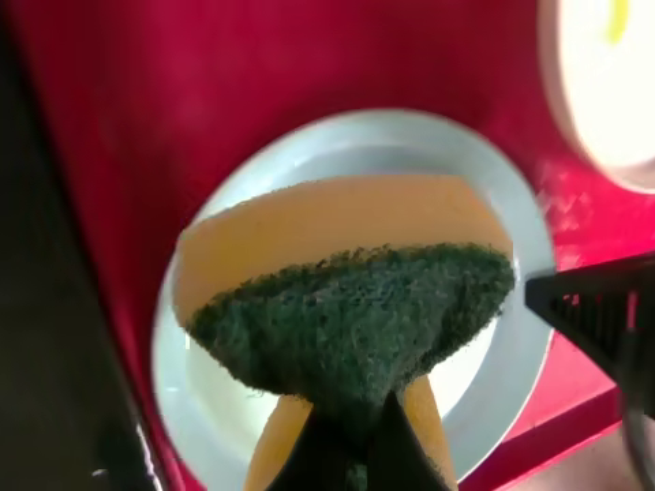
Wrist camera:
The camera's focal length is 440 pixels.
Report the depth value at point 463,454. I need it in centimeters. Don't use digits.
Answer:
Twenty-two centimetres.
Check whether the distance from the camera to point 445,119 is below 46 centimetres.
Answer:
Yes.
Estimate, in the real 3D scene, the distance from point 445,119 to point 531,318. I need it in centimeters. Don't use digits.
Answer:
Eleven centimetres.
